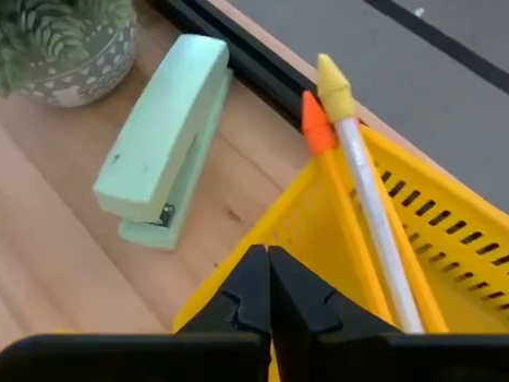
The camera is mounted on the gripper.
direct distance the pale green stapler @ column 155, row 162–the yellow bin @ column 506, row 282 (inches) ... 6.2
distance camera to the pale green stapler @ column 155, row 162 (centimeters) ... 15.6
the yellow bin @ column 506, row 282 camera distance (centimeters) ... 14.8
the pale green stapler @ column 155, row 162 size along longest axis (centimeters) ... 12.0
